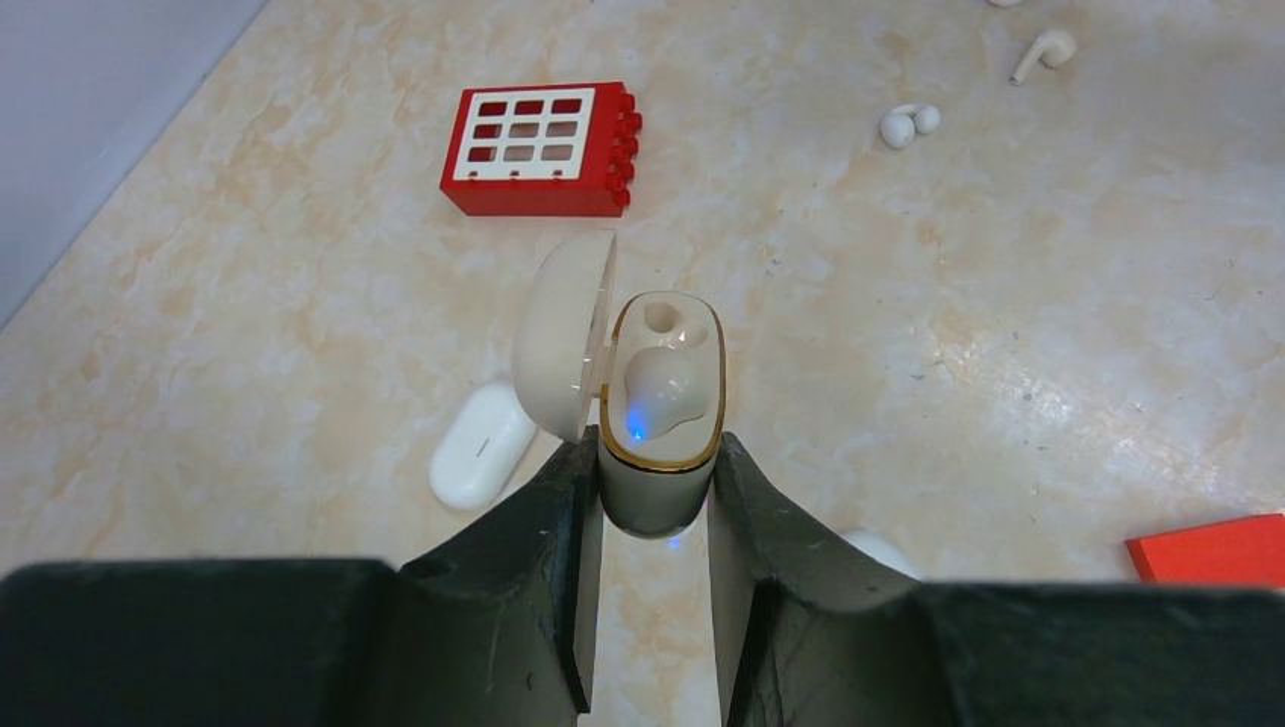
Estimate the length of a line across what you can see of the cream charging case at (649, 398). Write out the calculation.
Real size ≈ 4.9 cm
Opposite edges: (542, 264), (710, 475)
Size in the image = sqrt((710 - 542)^2 + (475 - 264)^2) = 270 px
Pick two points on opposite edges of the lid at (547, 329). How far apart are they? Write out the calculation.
Real size ≈ 1.5 cm
Opposite edges: (518, 325), (603, 338)
Size in the image = sqrt((603 - 518)^2 + (338 - 325)^2) = 86 px
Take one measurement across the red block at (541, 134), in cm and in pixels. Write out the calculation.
Real size ≈ 6.9 cm
Opposite edges: (541, 87), (541, 215)
Size in the image = 215 - 87 = 128 px
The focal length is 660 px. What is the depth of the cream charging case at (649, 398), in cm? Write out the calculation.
Depth = focal length * real size / size in the image = 660 * 4.9 / 270 = 12.0 cm
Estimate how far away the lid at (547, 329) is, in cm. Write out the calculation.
Depth = focal length * real size / size in the image = 660 * 1.5 / 86 = 11.5 cm
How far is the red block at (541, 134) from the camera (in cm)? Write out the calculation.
Depth = focal length * real size / size in the image = 660 * 6.9 / 128 = 35.6 cm
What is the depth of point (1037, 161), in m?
0.313
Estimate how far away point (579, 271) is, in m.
0.119
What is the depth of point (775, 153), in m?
0.348
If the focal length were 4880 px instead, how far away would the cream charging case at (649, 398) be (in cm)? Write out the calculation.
Depth = focal length * real size / size in the image = 4880 * 4.9 / 270 = 88.6 cm
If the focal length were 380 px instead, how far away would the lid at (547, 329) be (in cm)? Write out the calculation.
Depth = focal length * real size / size in the image = 380 * 1.5 / 86 = 6.6 cm
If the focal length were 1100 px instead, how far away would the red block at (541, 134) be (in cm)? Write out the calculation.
Depth = focal length * real size / size in the image = 1100 * 6.9 / 128 = 59.3 cm
